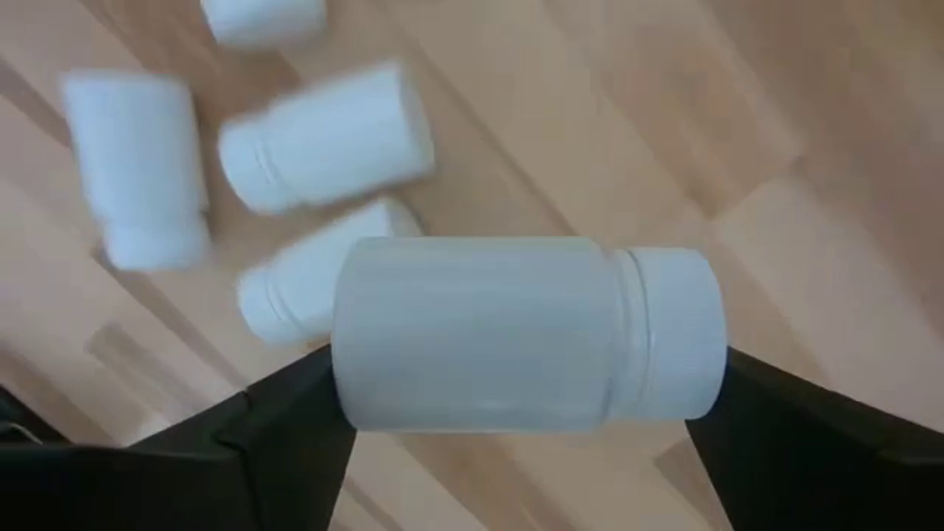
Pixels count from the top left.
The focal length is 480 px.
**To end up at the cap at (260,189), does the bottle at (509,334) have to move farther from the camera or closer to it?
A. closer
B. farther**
B.

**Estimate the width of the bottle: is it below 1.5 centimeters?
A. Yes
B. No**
B.

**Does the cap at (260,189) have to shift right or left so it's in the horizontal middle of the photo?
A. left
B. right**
B.

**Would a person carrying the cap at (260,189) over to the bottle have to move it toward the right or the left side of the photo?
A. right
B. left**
A.

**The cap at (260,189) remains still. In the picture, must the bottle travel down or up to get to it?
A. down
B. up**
B.

